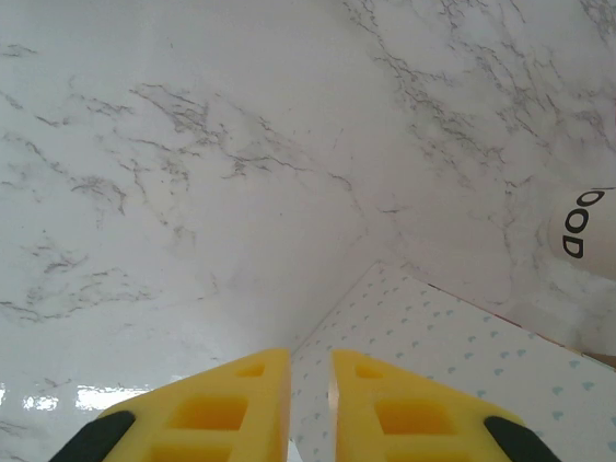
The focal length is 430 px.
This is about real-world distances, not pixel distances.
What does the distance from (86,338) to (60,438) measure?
5.6 centimetres

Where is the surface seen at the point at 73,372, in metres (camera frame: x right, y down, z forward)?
(-0.121, 0.073, 0.217)

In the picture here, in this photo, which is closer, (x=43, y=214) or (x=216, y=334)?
(x=43, y=214)

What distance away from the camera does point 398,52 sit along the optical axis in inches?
10.30

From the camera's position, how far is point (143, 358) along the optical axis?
0.755ft

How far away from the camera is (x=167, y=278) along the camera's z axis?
0.750 ft

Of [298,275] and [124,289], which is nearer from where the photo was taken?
[124,289]

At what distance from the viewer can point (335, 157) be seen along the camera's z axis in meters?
0.26

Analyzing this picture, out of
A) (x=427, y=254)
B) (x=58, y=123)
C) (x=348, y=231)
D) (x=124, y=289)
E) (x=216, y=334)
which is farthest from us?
(x=427, y=254)

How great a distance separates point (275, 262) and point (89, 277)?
0.10m

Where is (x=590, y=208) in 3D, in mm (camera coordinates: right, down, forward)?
(210, -17, 315)

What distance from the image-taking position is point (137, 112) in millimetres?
209

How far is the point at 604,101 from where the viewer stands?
0.34 metres

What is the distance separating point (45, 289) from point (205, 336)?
3.34 inches

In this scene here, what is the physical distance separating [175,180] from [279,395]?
0.17 m

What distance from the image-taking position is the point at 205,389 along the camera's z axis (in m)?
0.07

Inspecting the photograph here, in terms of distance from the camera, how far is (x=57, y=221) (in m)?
0.20

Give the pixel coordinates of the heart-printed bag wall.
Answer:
(484, 360)
